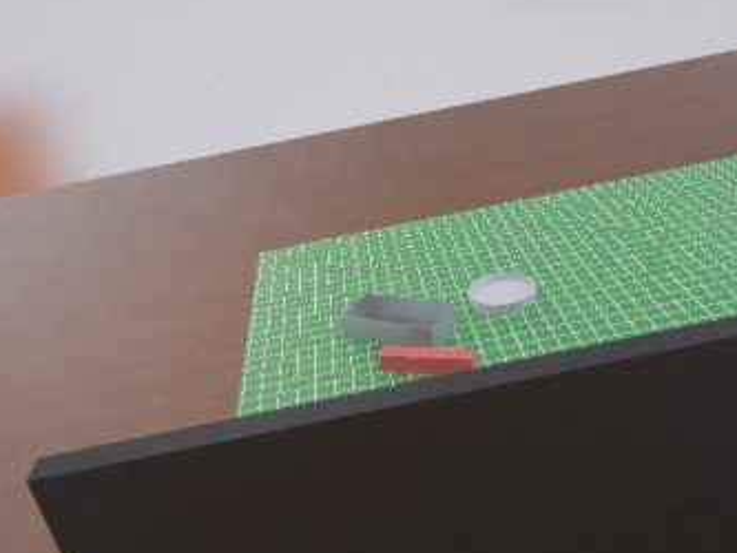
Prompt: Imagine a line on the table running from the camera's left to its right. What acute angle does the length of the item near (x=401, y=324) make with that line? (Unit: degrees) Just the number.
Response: 31

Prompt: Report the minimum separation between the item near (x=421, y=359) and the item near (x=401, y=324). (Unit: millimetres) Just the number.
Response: 26

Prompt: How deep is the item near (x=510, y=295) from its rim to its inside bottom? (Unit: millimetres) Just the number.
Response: 12

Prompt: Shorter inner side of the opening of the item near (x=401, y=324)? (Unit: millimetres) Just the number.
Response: 61

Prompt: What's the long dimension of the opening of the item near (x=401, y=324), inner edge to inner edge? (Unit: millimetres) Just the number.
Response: 134

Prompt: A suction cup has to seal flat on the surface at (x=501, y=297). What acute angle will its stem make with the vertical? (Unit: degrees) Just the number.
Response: 5

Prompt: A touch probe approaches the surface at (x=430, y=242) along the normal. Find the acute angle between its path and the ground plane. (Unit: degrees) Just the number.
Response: 90

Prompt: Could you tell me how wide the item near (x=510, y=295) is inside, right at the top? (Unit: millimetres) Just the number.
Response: 89

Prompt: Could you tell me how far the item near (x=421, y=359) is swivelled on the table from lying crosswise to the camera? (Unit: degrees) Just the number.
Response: 20

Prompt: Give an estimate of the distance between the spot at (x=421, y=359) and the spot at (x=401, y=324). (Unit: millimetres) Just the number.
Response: 125

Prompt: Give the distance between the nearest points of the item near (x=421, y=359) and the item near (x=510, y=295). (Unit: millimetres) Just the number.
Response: 117

